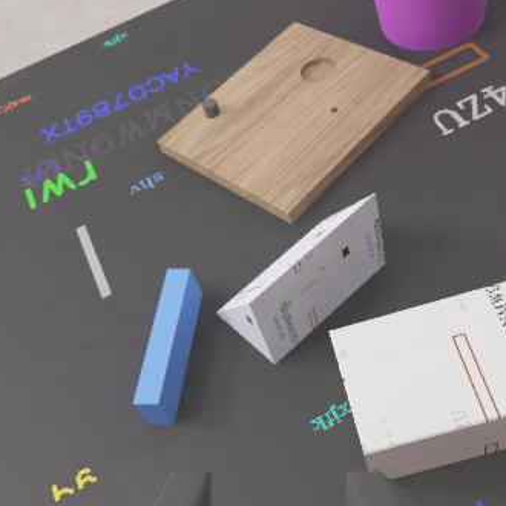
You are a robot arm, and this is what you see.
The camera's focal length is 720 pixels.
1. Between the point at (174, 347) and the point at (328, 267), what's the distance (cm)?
8
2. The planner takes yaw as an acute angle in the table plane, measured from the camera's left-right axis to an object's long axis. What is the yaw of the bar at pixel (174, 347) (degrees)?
82
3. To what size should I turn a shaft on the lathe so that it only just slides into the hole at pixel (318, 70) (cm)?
2
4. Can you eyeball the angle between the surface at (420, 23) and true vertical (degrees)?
7
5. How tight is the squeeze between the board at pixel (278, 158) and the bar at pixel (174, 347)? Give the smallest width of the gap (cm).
6
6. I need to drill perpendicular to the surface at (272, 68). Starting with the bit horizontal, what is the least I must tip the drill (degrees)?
90
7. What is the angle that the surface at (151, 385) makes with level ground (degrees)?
0
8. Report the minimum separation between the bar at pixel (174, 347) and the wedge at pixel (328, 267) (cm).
1
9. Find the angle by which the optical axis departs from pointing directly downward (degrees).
41
